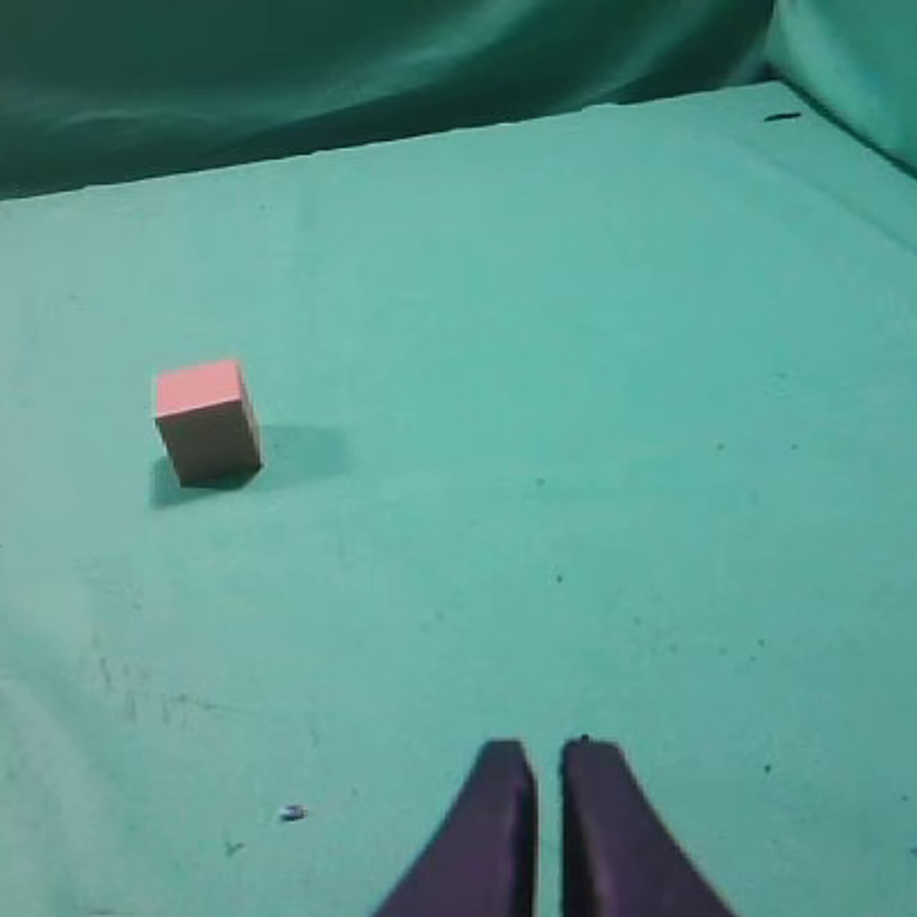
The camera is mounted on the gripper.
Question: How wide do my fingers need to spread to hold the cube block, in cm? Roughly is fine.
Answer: 3 centimetres

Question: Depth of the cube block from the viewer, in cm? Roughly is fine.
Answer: 39 centimetres

